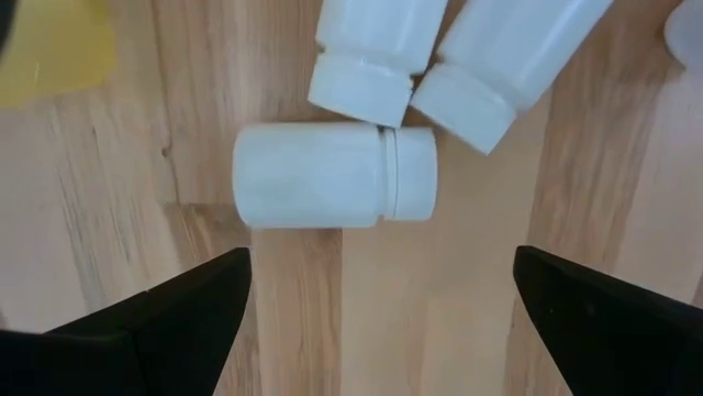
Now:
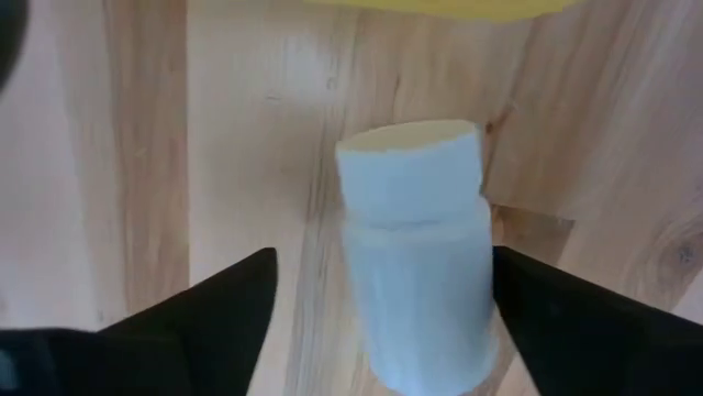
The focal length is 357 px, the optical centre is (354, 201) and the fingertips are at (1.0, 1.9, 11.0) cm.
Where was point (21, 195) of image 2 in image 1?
out of view
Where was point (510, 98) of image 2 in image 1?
[169, 132]
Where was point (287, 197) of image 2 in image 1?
[48, 225]
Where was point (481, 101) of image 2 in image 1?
[152, 136]
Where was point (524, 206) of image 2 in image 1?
[209, 201]
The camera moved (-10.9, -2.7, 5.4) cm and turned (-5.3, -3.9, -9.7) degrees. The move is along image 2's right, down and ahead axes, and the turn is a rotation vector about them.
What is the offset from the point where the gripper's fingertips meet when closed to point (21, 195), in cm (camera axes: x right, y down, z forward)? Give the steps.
In image 1: out of view, so can't triangulate
Depth ≈ 13.5 cm
Right of the camera ≈ -12.8 cm
Down from the camera ≈ -0.2 cm
From the fingertips = (right, down, depth) − fingertips = (-12.8, -0.2, 13.5) − (1.0, 1.9, 11.0) = (-13.8, -2.1, 2.5) cm
Between the fingers? no
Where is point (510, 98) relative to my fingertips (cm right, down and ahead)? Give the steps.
In image 1: (169, 132)
Lens distortion: small
With the camera's turn undone = (169, 132) rotated by (5.3, 3.9, 9.7) degrees = (211, 72)
Shift in x = 211 − 510 = -299 px
Pixels from centre = 211 − 354 = -143 px
Depth = (focal length × move right − pixels from centre × move ahead) ÷ shift = (357 × (-10.9) − (-143) × 5.4) ÷ (-299) = (-3891.3 − (-772.2)) ÷ (-299) = -3119.1 ÷ (-299) = 10.4 cm
Right of the camera = (x − centre x) × depth ÷ focal length = (510 − 354) × 10.4 ÷ 357 = 4.5 cm
Down from the camera = (y − centre y) × depth ÷ focal length = (98 − 201) × 10.4 ÷ 357 = -3.0 cm
From the fingertips = (right, down, depth) − fingertips = (4.5, -3.0, 10.4) − (1.0, 1.9, 11.0) = (3.5, -4.9, -0.6) cm
Between the fingers? no
